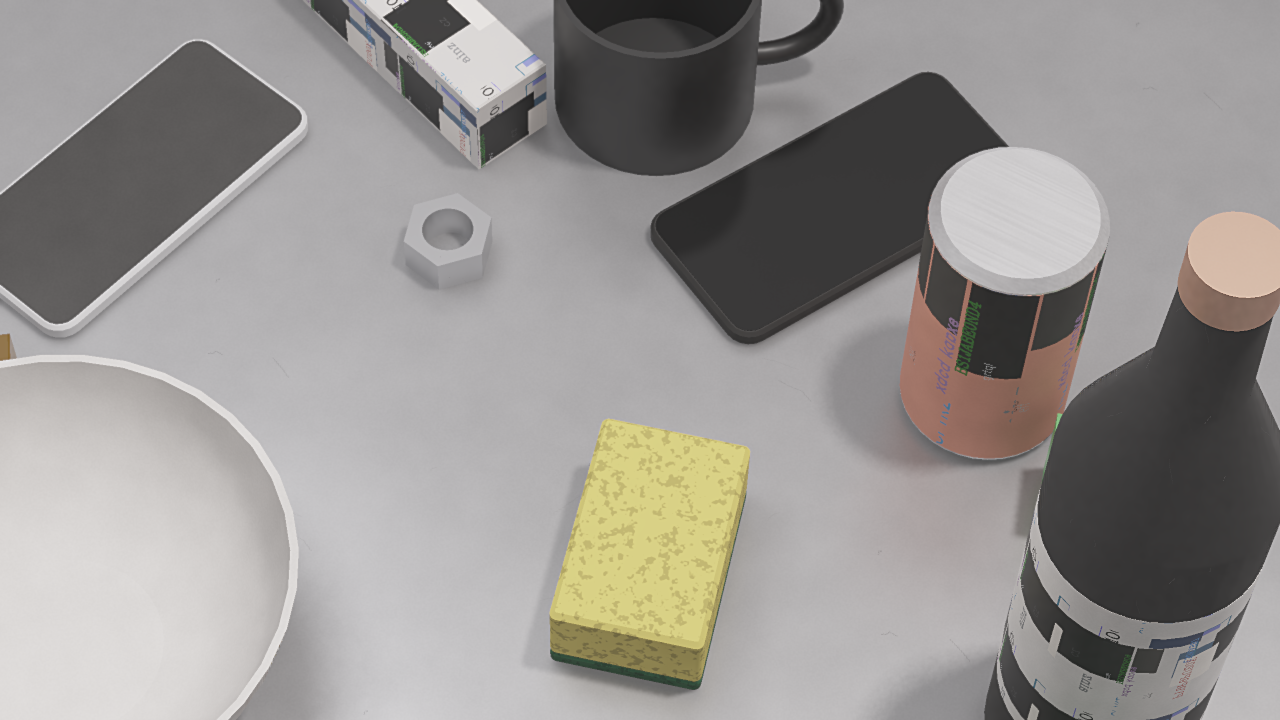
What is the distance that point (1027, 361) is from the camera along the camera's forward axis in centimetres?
108.5

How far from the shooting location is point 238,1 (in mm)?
1267

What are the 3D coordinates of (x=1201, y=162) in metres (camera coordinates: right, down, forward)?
(0.235, -0.083, 1.229)

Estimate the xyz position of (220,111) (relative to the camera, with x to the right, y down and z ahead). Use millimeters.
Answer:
(-175, -104, 1224)

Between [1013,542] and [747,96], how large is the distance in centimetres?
22.2

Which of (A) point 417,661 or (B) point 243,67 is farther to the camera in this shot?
(B) point 243,67

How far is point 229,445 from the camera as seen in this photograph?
42.70 inches

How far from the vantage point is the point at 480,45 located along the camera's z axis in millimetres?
1204

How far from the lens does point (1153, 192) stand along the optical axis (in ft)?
4.00

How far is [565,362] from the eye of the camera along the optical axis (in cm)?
116.9

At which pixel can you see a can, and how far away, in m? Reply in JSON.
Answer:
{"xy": [1001, 300], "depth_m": 1.052}

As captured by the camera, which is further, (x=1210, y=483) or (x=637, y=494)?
(x=637, y=494)

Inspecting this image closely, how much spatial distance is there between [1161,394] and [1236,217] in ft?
0.22

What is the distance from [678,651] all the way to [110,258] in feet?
0.97

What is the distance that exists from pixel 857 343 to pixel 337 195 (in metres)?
0.22

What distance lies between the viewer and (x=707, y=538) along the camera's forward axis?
3.559 ft

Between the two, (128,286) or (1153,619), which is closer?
(1153,619)

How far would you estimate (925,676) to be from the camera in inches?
43.11

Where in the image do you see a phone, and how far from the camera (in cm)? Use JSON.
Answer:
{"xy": [821, 208], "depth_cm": 120.2}
